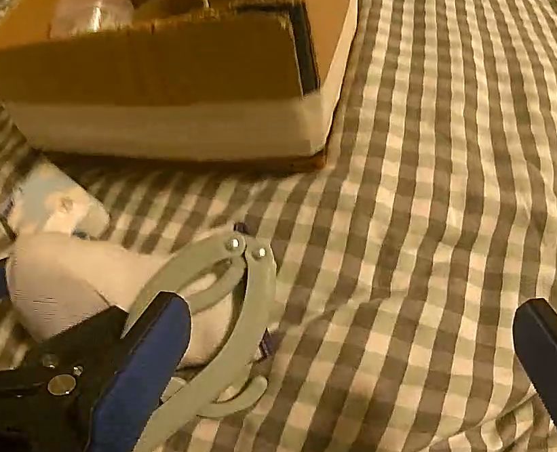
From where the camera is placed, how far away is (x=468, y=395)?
146mm

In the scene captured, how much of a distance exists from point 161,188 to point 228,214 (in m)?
0.05

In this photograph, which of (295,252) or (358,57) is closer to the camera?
(295,252)

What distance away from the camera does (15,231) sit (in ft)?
0.73

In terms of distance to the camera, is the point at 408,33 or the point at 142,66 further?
the point at 408,33

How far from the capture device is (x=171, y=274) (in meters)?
0.17

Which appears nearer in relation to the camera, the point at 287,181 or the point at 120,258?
the point at 120,258

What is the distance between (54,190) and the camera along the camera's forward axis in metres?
0.23

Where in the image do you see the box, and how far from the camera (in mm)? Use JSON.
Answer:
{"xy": [191, 78], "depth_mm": 176}

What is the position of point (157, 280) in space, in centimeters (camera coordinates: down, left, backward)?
(2.3, 5.0, -16.6)

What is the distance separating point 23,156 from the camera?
274 millimetres

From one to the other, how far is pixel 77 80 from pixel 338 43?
14.0cm

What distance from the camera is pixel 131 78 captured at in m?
0.18

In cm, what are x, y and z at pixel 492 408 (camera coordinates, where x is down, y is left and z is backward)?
(7.7, -8.2, -14.2)

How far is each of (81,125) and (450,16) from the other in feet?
0.95

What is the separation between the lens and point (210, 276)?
16.8 cm

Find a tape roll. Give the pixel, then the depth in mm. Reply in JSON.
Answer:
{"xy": [171, 4], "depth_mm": 314}

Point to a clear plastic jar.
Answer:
[89,11]

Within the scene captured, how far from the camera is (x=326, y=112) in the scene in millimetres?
203

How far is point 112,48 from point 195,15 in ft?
0.15
